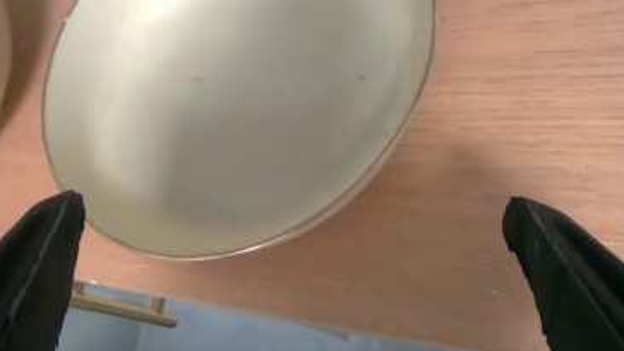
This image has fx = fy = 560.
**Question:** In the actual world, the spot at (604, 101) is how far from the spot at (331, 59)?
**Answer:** Around 3.7 inches.

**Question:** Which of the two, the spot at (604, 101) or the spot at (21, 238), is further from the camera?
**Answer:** the spot at (604, 101)

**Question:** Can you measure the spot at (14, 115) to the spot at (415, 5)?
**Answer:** 7.8 inches or so.

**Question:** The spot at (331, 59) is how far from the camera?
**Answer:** It's roughly 8.9 inches from the lens.

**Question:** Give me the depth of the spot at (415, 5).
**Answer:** Somewhere near 7.8 inches.

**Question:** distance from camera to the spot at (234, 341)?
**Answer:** The spot at (234, 341) sits about 38.2 inches away.

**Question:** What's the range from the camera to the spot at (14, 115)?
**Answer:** Maybe 10.7 inches.

